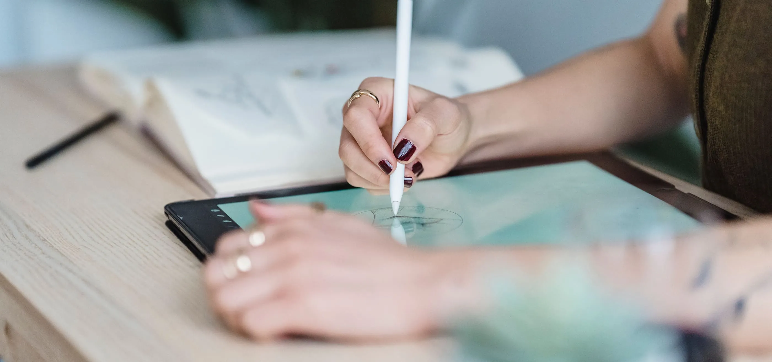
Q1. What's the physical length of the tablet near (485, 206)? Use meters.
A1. 0.306 meters or so.

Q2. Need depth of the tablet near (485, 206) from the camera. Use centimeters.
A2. I'd estimate 58.0 centimeters.

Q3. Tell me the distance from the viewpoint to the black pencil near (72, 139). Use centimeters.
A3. Close to 70.6 centimeters.

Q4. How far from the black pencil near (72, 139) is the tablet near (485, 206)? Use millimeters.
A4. ~296 millimeters

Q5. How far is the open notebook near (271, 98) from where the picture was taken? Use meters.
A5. It's roughly 0.722 meters from the lens.

